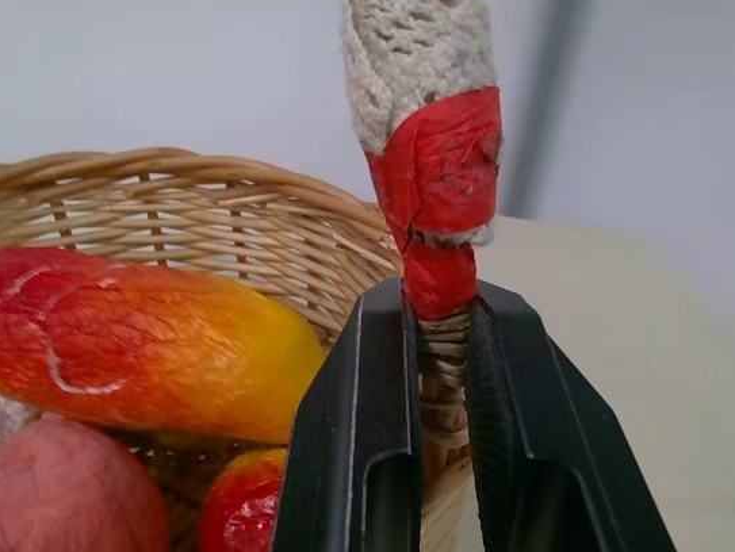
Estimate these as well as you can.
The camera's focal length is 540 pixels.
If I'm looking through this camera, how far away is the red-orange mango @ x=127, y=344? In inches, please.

It's roughly 6 in from the lens.

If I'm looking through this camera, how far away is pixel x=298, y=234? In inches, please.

It's roughly 8 in from the lens.

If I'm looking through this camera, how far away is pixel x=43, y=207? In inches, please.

It's roughly 8 in from the lens.

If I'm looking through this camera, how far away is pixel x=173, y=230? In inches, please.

It's roughly 8 in from the lens.

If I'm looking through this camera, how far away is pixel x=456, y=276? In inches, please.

It's roughly 3 in from the lens.

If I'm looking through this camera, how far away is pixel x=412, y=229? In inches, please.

It's roughly 3 in from the lens.

